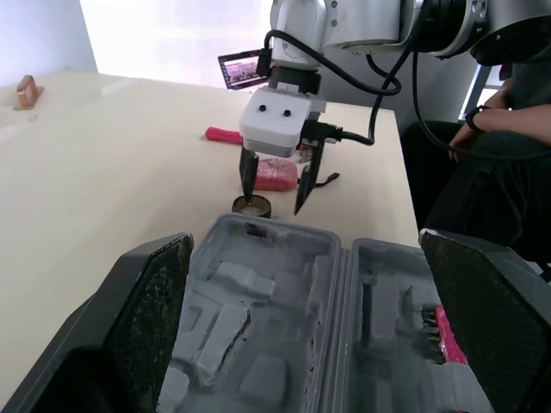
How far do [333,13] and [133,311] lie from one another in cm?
27.5

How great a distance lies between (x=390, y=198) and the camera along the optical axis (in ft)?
1.381

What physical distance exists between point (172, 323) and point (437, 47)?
0.998 feet

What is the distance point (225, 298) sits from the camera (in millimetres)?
257

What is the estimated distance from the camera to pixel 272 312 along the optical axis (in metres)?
0.255

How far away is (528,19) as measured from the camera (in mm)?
246

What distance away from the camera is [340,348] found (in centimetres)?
21.0

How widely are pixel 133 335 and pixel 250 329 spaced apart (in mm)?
187

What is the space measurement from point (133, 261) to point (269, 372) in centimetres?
17.6

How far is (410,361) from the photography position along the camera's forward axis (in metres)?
0.225

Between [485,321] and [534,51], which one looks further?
[534,51]

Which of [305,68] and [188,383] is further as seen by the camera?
[305,68]

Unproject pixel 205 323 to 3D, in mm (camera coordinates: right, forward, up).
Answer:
(-51, 235, -81)

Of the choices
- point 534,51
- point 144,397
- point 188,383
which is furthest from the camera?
point 534,51

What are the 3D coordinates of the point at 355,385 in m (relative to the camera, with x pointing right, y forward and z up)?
(0.048, 0.207, -0.110)

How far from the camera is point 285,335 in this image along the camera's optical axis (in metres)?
0.240

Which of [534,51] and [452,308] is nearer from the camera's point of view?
[452,308]

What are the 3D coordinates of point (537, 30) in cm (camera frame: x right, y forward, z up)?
(19.7, 25.3, 13.5)

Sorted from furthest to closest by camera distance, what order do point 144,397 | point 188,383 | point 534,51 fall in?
1. point 534,51
2. point 188,383
3. point 144,397

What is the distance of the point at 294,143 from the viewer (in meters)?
0.260

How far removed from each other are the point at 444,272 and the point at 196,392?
175 millimetres

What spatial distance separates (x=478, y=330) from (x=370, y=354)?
168 millimetres

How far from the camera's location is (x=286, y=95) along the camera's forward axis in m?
0.271
